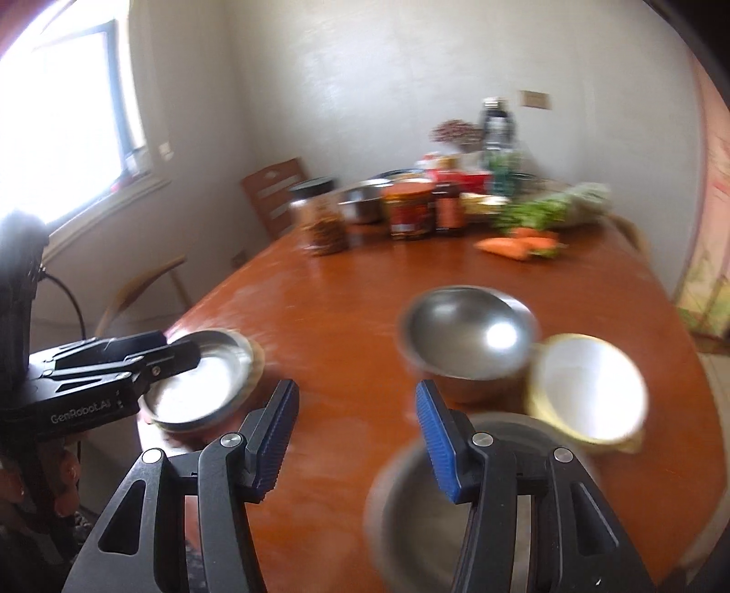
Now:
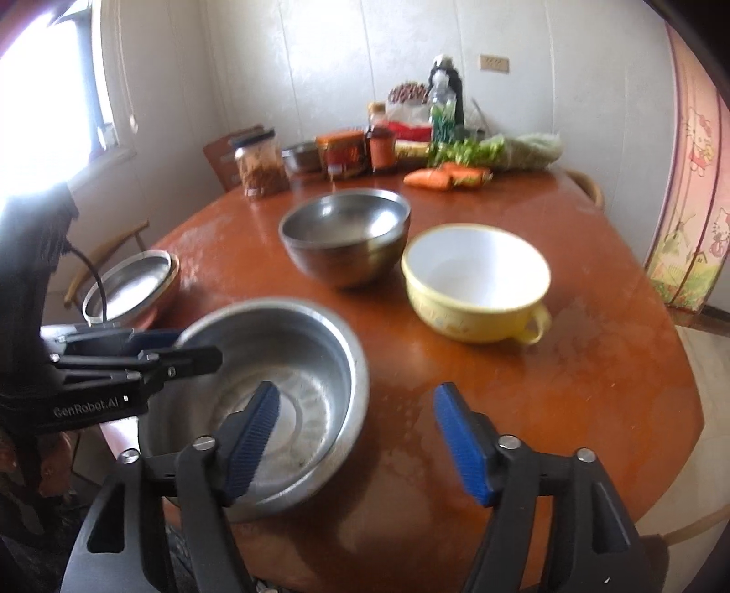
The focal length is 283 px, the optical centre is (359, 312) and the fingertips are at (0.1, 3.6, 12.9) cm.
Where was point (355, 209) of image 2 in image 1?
[470, 311]
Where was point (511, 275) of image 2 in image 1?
[611, 392]
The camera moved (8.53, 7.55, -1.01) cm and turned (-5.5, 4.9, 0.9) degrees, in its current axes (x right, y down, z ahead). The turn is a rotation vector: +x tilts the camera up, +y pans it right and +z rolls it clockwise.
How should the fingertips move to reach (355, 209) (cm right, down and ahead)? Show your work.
Match in image 1: (470, 311)
Lens distortion: small
With the camera's turn undone = (470, 311) rotated by (5.5, -4.9, -0.9) degrees = (443, 283)
Parallax in x = 443 − 355 = 88 px
Pixels from centre = 443 − 359 = 84 px
Depth = (focal length × move right − pixels from centre × move ahead) ÷ parallax = (283 × 8.53 − 84 × (-1.01)) ÷ 88 = (2413.99 − (-84.84)) ÷ 88 = 2498.83 ÷ 88 = 28.4 cm
Right of the camera ≈ -0.4 cm
Down from the camera ≈ -10.8 cm
Offset = (right, down, depth) − fingertips = (-0.4, -10.8, 28.4) − (0.1, 3.6, 12.9) = (-0.5, -14.4, 15.5) cm
Would the fingertips close on that exact spot? no
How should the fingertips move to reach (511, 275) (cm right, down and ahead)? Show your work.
Match in image 1: (611, 392)
Lens distortion: too large to triangulate
Depth by eye ≈ 21.1 cm
Right of the camera ≈ 12.7 cm
Down from the camera ≈ -3.1 cm
Offset = (right, down, depth) − fingertips = (12.7, -3.1, 21.1) − (0.1, 3.6, 12.9) = (12.6, -6.7, 8.2) cm
Would the fingertips close on that exact spot? no
